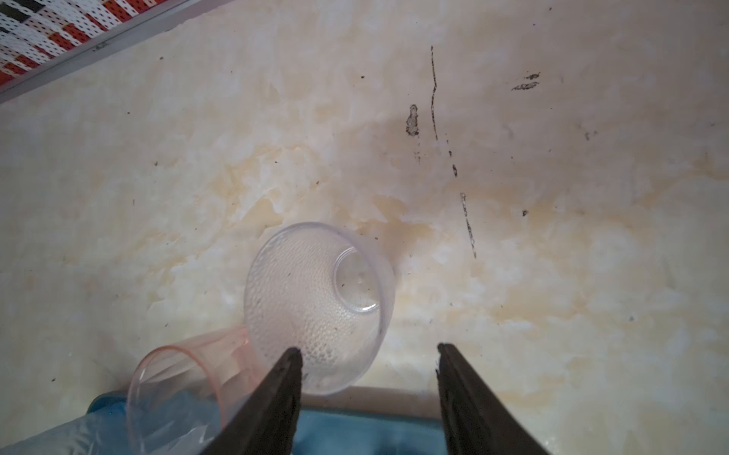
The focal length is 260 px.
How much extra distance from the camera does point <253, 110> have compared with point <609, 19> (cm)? 7.4 cm
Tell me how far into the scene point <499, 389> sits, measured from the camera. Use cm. 16.6 cm
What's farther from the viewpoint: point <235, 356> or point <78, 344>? Point <78, 344>
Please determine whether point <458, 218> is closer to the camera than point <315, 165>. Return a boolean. True
